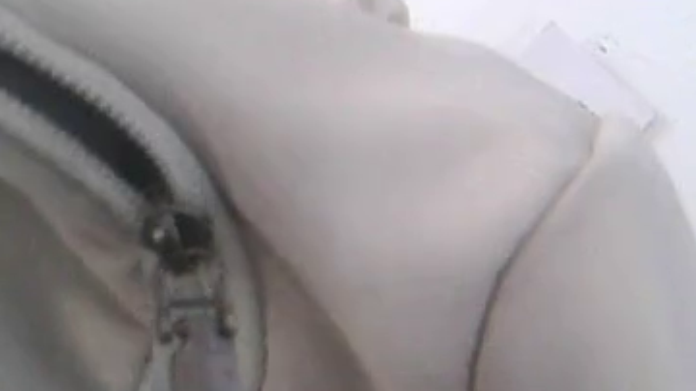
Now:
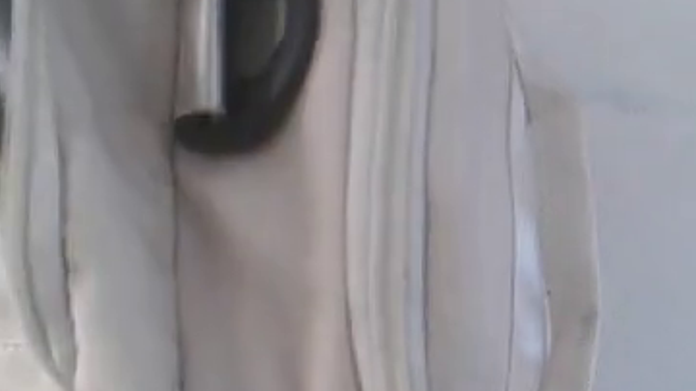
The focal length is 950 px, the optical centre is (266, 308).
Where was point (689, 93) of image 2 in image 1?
out of view
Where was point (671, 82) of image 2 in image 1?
out of view
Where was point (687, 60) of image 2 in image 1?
out of view
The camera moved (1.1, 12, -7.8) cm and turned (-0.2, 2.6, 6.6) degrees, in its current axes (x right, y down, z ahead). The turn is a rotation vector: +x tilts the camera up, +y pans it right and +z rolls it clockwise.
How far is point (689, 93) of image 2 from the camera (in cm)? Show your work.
Same point in image 1: out of view, so can't triangulate
Depth ≈ 37.1 cm
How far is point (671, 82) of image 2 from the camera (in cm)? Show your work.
Same point in image 1: out of view, so can't triangulate
Depth ≈ 37.2 cm
